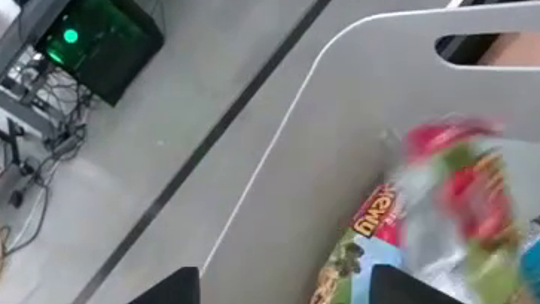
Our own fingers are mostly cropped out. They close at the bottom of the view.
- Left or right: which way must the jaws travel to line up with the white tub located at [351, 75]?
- I'd say right.
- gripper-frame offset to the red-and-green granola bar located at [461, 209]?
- 6.1 centimetres right, 0.1 centimetres up and 5.0 centimetres forward to get there.
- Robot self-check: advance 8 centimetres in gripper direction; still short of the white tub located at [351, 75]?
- Yes
